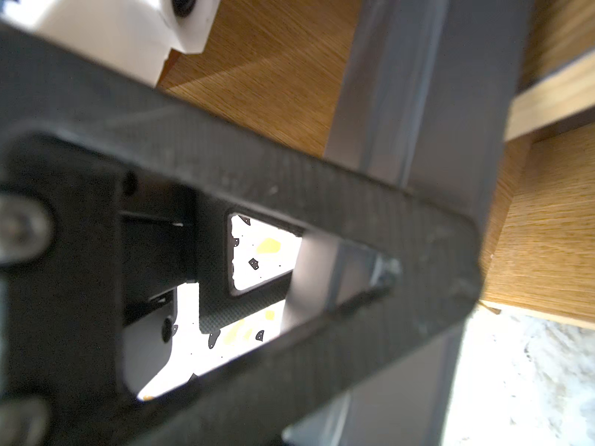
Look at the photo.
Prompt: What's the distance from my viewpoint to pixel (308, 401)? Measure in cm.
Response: 3.1 centimeters

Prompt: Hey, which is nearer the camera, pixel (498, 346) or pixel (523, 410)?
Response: pixel (523, 410)

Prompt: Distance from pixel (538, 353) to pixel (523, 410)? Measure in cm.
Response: 3.7 centimeters

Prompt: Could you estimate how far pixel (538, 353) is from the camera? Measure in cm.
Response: 17.9 centimeters

